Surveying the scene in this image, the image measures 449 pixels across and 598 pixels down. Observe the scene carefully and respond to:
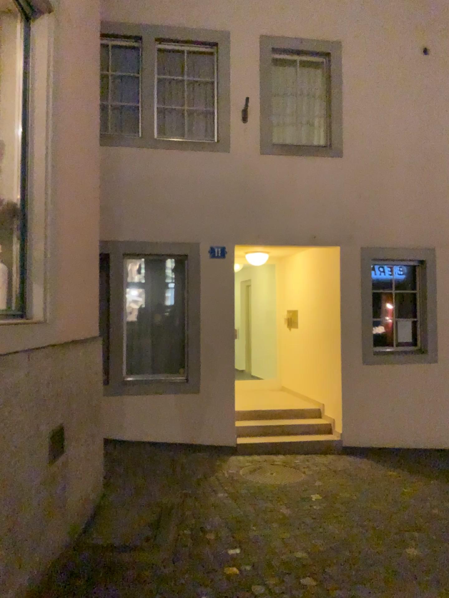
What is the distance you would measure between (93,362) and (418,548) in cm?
293

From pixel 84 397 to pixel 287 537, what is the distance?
1868 millimetres

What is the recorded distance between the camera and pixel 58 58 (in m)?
3.44

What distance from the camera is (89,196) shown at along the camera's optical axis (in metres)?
4.28

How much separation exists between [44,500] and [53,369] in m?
0.77

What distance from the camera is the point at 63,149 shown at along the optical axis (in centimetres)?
360

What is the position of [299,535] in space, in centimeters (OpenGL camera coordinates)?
(56, -178, -366)

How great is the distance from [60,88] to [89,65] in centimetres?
65

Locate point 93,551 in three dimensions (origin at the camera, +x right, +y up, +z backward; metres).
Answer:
(-0.87, -1.74, -3.36)

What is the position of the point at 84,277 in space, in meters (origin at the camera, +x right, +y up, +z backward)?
(-1.14, 0.12, -4.10)

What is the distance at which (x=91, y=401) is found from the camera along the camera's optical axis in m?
4.28

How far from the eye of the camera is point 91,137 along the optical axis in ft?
14.1

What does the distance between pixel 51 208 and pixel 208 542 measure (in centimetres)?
253

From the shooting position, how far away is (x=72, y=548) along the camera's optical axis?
3.37 meters

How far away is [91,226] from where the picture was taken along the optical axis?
4.35 meters

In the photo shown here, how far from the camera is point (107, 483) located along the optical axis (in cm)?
464

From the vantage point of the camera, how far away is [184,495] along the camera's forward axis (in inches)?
176
